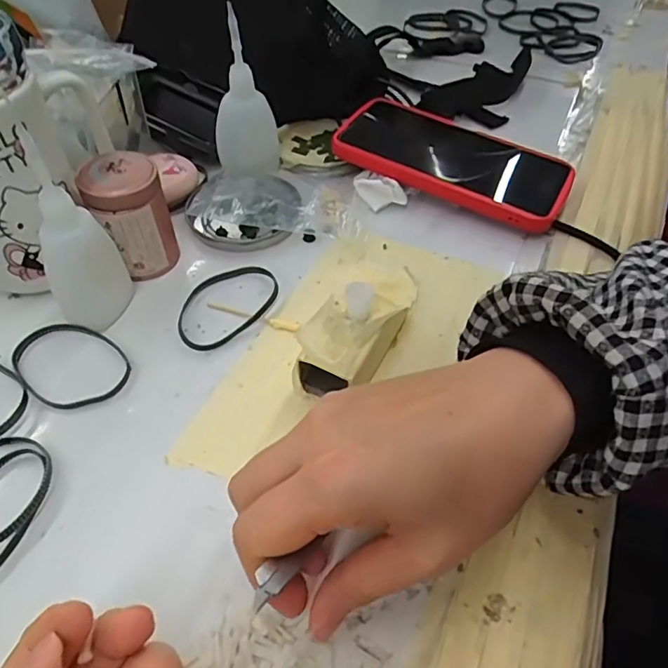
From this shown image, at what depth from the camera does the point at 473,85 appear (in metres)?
0.478

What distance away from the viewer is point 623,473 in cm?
19.5

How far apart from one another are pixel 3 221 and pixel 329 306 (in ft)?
0.592

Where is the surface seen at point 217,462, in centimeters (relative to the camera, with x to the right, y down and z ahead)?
(-5.6, 6.2, 26.2)

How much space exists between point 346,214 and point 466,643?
26.2 cm

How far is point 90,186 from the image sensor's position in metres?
0.300

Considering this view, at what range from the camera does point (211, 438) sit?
270mm

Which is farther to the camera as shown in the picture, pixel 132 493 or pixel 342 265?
pixel 342 265

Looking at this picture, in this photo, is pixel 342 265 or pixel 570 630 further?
pixel 342 265

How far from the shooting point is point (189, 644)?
21.2 centimetres

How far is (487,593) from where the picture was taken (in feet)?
0.735

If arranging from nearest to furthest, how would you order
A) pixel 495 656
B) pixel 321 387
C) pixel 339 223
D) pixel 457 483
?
pixel 457 483 < pixel 495 656 < pixel 321 387 < pixel 339 223

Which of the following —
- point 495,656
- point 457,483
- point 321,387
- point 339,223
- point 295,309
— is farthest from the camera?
point 339,223

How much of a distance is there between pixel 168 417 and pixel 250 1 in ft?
1.118

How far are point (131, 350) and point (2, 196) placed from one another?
102 millimetres

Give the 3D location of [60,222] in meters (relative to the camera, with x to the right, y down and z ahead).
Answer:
(-0.138, -0.057, 0.275)

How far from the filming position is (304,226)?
36.0 cm

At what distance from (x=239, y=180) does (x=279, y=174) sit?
31 millimetres

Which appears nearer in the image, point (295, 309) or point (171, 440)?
point (171, 440)

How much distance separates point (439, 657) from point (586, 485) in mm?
87

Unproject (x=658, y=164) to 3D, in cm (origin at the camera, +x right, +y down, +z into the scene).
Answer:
(26.0, -13.6, 43.5)

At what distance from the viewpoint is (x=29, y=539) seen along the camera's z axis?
23.8 centimetres

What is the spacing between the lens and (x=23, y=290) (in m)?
0.332
